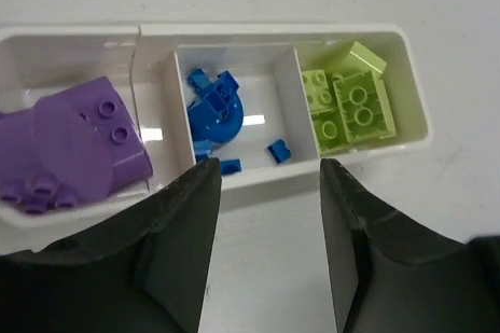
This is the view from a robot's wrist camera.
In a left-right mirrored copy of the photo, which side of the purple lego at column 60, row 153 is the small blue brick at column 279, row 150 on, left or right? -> left
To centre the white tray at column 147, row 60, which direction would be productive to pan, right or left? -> left
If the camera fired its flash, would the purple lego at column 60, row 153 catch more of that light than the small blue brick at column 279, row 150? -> yes
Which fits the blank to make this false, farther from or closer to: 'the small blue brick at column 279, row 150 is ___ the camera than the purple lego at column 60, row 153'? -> closer to
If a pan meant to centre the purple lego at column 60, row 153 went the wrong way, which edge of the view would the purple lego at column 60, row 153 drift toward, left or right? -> left
